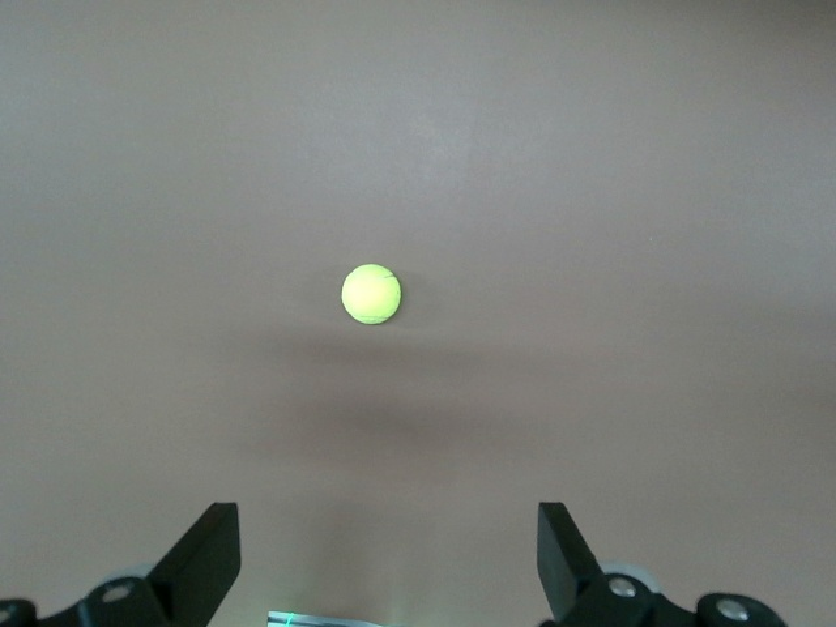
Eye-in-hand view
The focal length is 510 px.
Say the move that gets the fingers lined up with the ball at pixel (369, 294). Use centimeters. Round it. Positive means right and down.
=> -5, -5
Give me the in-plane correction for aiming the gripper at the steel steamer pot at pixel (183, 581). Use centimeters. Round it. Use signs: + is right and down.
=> can't see any steel steamer pot
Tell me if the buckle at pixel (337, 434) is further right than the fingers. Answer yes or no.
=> no buckle in view
